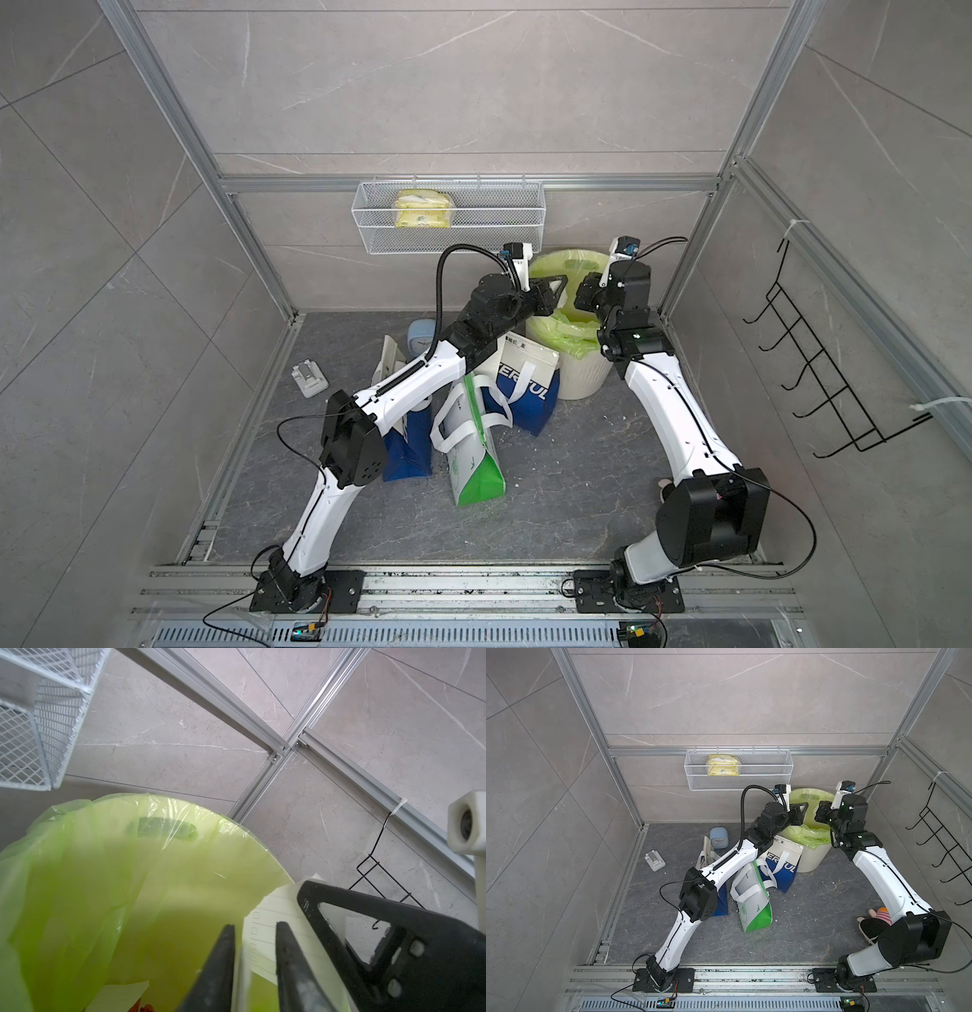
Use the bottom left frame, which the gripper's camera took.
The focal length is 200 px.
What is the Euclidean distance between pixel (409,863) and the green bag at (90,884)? 0.515 m.
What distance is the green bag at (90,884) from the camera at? 0.182 m.
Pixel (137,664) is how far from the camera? 0.239 m.
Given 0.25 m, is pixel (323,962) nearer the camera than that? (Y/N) Y.
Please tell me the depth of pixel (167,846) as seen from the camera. 0.256 m.
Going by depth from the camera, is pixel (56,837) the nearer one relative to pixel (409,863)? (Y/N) Y.
